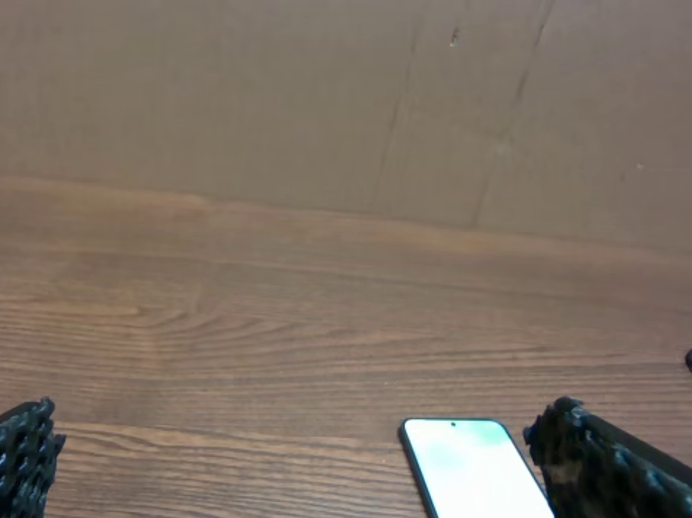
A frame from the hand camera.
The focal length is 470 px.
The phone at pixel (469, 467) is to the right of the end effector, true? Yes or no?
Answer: yes
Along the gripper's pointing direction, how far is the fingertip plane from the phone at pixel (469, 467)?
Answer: Still 136 millimeters.
